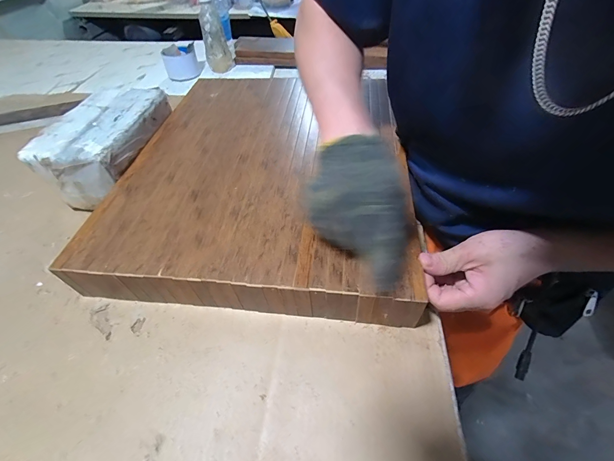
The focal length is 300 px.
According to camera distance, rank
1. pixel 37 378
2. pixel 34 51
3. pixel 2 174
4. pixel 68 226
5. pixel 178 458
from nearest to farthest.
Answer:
pixel 178 458 → pixel 37 378 → pixel 68 226 → pixel 2 174 → pixel 34 51

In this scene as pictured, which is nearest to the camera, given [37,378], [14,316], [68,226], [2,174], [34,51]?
[37,378]

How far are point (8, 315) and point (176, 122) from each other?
0.344 metres

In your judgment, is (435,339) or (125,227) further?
(125,227)

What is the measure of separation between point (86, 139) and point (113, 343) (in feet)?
0.904

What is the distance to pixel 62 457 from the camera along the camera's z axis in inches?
10.00

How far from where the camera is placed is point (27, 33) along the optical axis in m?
1.117

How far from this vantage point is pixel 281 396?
278mm

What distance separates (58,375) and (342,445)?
0.288 m

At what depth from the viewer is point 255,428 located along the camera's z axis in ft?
0.863

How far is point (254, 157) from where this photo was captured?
420 mm

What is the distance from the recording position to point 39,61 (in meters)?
0.893

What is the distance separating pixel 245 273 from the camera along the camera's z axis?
297 millimetres

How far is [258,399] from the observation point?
0.278m

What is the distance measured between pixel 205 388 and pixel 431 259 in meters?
0.255

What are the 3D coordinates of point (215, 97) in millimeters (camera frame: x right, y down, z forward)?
(-170, -248, 549)

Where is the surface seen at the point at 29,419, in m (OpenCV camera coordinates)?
(-0.257, 0.176, 0.274)

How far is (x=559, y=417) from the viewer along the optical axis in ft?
3.263

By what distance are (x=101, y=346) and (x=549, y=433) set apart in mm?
1299

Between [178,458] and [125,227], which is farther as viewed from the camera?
[125,227]

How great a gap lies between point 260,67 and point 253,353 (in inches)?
29.10

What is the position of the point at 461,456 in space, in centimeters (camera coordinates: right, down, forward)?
(12.8, 18.6, 24.4)

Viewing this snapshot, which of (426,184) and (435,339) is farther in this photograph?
(426,184)
